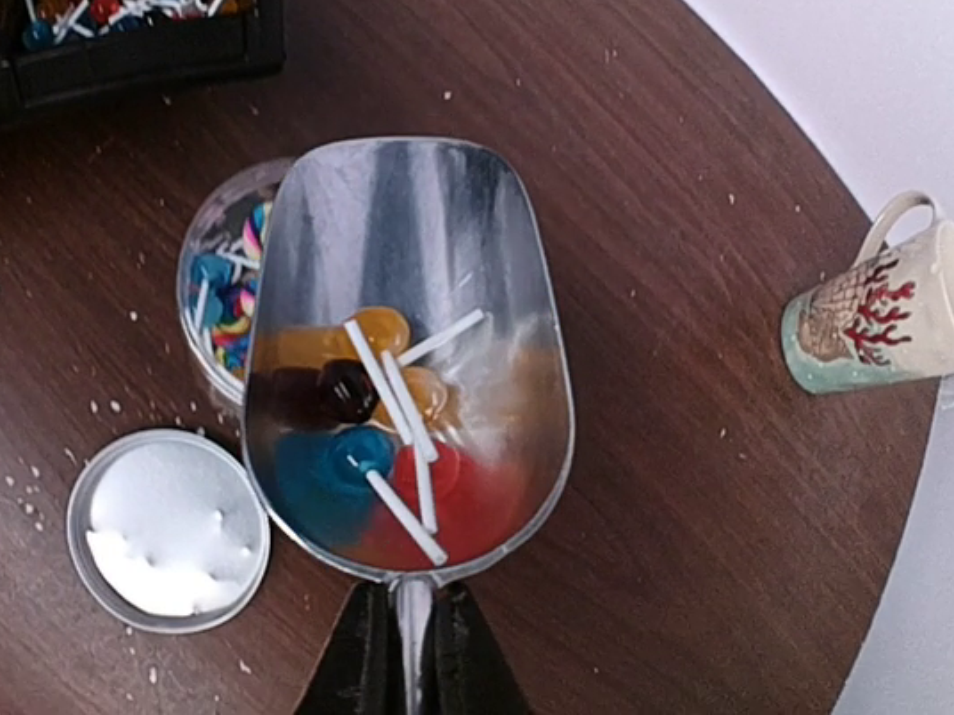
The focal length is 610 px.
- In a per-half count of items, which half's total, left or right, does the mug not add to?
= left
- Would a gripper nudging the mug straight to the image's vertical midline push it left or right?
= left
